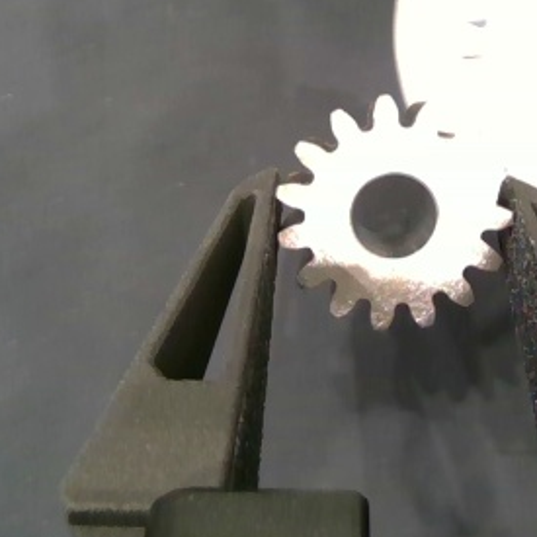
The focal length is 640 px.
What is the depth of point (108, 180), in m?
0.18
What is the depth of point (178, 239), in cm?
17.8
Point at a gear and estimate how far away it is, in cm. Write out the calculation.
Position in the image: (407, 180)
Edges: (297, 148), (465, 279)
Span in the image = √((465 − 297)² + (279 − 148)²) = 213 px
Physical span ≈ 3.6 cm
Distance from the camera = focal length × physical span ÷ span in the image = 640 × 3.6 ÷ 213 = 10.8 cm
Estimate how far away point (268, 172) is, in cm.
11.1
